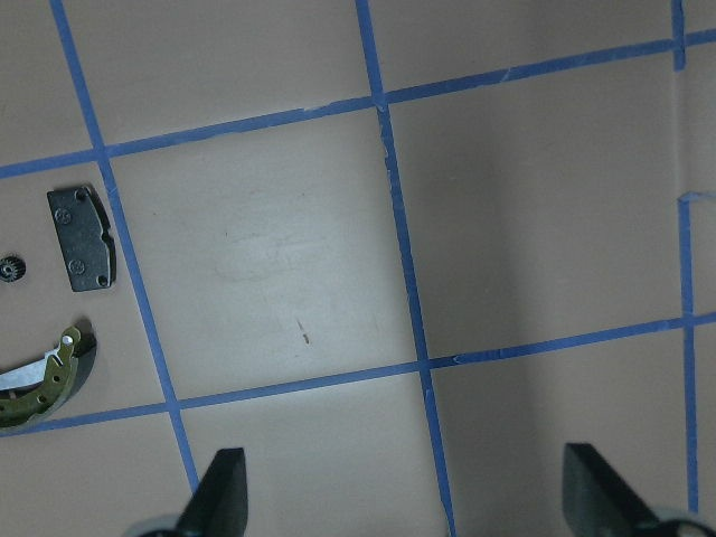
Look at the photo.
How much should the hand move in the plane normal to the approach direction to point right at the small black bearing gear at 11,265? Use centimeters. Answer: Shift 32.2 centimeters left and 3.0 centimeters up.
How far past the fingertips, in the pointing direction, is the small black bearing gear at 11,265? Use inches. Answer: Estimated 11.9 inches.
